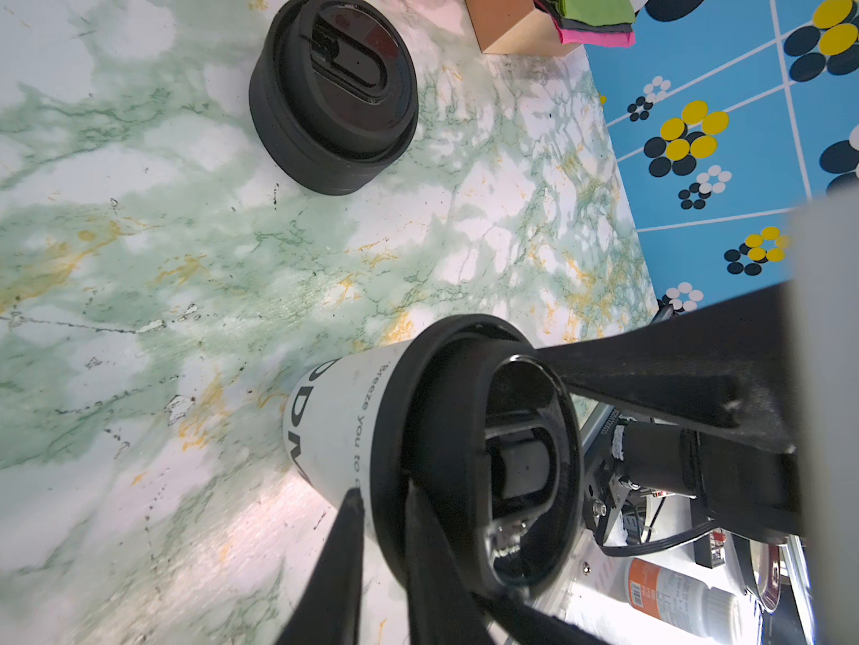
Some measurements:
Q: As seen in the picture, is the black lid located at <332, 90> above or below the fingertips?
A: The black lid located at <332, 90> appears above the fingertips in the picture.
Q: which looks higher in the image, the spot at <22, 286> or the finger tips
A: The spot at <22, 286> is higher in the image.
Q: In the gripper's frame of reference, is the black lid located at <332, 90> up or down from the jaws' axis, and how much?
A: Shift 9.3 cm up.
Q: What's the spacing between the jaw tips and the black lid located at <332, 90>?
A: The gap is 16.7 cm.
